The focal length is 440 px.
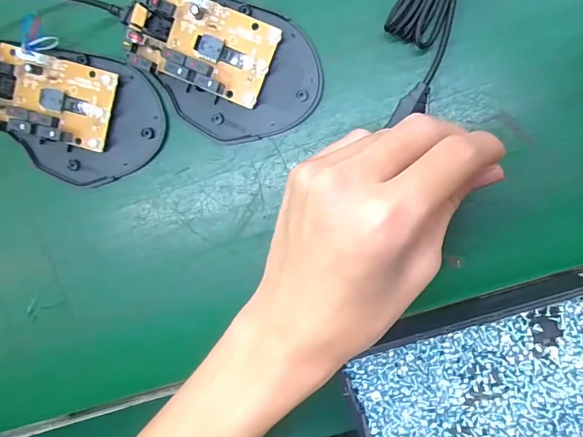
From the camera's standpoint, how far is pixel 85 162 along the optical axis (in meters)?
0.263

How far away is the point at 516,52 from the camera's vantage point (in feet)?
0.699

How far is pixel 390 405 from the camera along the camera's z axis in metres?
0.232

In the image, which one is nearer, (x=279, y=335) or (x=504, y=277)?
(x=279, y=335)

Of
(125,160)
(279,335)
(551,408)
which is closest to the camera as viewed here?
(279,335)

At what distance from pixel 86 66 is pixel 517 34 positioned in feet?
0.756

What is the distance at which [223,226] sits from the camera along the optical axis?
0.252 metres

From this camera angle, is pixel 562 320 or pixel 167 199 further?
pixel 167 199

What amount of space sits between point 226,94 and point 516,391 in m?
0.220

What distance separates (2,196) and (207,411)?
178 millimetres

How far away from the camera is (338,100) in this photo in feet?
0.761

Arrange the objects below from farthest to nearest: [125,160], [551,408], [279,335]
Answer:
[125,160], [551,408], [279,335]

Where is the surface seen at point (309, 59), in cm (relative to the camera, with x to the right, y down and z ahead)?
(1.0, -8.5, 23.1)

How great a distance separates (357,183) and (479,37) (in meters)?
0.121

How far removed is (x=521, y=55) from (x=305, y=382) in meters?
0.195

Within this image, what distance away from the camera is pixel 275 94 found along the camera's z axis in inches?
9.25

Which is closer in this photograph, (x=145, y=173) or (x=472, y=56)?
(x=472, y=56)

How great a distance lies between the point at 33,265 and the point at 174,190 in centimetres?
10.2

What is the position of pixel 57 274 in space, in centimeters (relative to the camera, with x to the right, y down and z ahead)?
(-13.9, 3.4, 28.1)

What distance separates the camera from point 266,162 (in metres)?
0.243

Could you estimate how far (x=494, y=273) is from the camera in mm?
227

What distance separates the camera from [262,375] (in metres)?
0.194

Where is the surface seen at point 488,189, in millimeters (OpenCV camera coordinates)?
(105, -15, 222)
